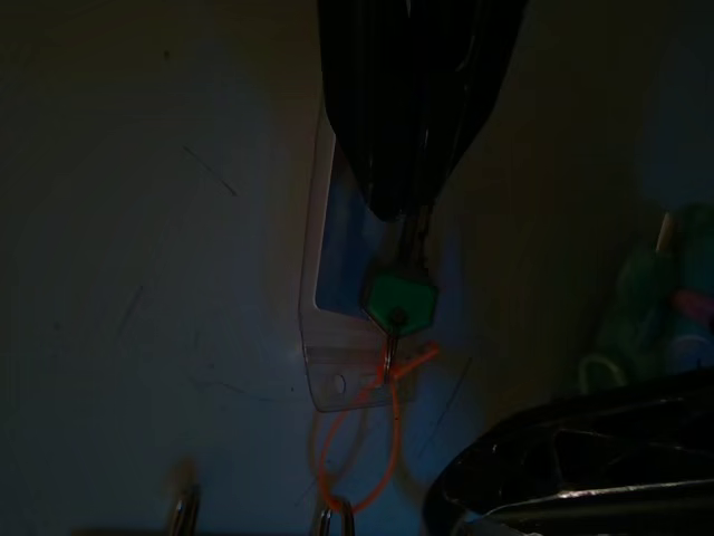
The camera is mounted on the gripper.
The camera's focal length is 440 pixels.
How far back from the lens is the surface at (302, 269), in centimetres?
11.9 centimetres
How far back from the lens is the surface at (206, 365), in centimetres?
11.4 centimetres
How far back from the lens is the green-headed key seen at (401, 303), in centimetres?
10.9 centimetres
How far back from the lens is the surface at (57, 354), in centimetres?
10.0 centimetres
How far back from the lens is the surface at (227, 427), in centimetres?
11.7 centimetres
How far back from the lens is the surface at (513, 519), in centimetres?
8.2 centimetres
